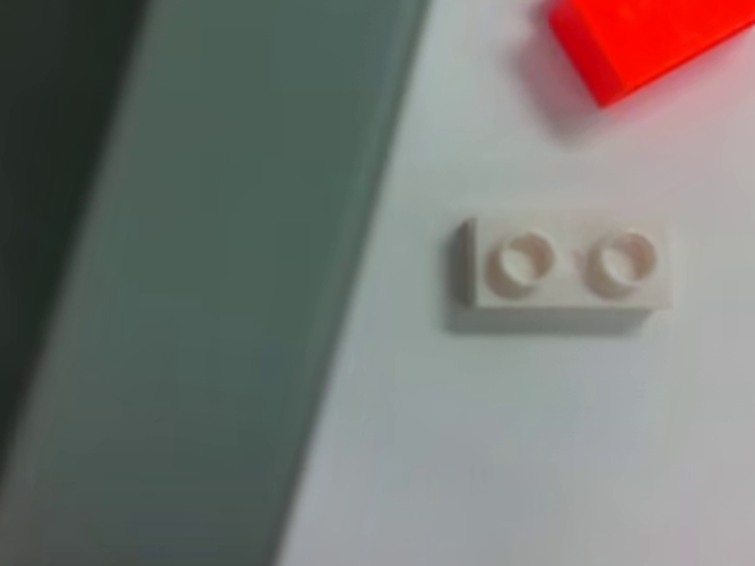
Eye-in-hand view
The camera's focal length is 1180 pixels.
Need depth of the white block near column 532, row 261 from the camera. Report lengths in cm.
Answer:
The camera is 19.2 cm from the white block near column 532, row 261.
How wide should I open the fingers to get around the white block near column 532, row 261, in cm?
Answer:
Roughly 1.5 cm.
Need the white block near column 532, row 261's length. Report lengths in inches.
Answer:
around 1.3 in
